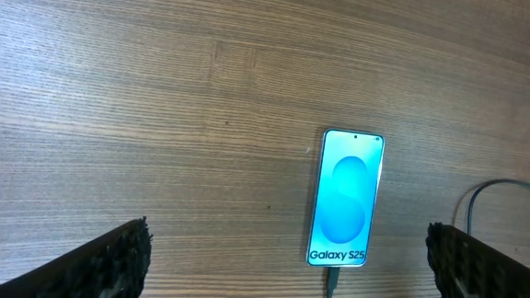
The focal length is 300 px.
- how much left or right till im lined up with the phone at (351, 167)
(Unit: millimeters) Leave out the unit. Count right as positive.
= +59
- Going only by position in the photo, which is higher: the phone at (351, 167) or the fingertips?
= the phone at (351, 167)
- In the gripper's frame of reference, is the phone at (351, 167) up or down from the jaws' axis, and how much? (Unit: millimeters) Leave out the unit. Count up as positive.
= -98
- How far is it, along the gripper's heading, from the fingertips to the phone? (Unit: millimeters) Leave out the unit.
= 195
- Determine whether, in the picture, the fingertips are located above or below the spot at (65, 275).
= above
